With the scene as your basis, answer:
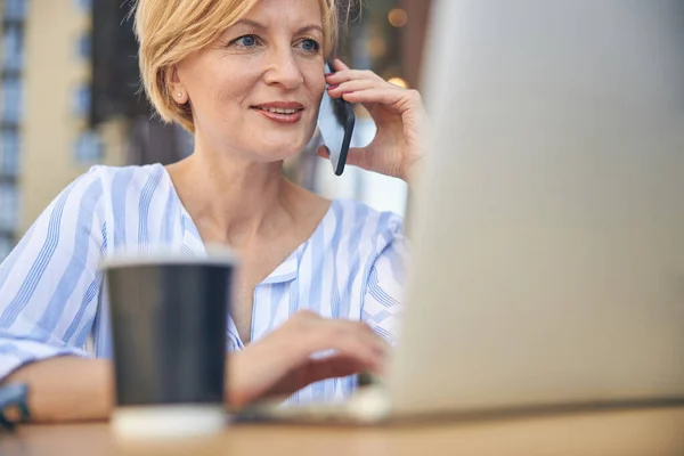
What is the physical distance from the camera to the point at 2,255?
858 centimetres

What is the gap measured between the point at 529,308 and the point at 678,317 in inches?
5.5

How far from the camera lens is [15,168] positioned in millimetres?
9328

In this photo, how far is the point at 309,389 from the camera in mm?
1469

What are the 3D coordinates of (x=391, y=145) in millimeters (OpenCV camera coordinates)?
(90, -150, 1640)

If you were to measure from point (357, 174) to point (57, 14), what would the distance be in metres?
4.01

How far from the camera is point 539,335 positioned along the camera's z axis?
53 cm

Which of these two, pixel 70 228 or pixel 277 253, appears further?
pixel 277 253

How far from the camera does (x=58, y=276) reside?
1.27 metres

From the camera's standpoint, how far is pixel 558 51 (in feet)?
1.74

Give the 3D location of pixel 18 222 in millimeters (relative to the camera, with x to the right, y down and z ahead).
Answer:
(-3103, -49, 8695)

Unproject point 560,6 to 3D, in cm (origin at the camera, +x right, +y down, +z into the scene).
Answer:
(13, -13, 53)

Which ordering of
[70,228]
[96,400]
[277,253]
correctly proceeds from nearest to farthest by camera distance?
1. [96,400]
2. [70,228]
3. [277,253]

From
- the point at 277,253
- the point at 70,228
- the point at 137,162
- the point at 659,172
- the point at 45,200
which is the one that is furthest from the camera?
the point at 45,200

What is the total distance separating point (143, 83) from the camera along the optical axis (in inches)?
68.7

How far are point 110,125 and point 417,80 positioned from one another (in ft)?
9.61

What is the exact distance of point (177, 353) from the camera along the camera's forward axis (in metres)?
0.56

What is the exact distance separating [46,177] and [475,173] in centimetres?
838

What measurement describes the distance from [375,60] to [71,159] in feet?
12.8

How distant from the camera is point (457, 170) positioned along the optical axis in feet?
1.61

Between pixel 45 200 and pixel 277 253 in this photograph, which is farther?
pixel 45 200

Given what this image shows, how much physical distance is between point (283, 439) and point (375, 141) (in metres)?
1.16

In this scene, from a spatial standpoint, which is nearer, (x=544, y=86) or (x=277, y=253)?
(x=544, y=86)
